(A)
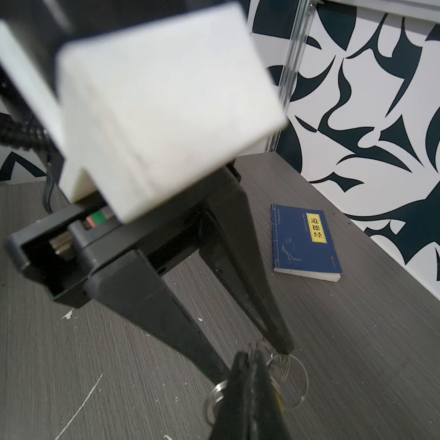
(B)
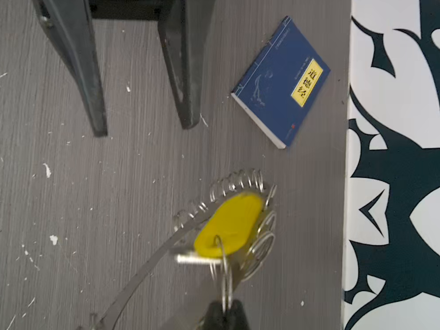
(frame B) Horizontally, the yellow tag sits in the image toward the right.
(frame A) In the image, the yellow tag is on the right.
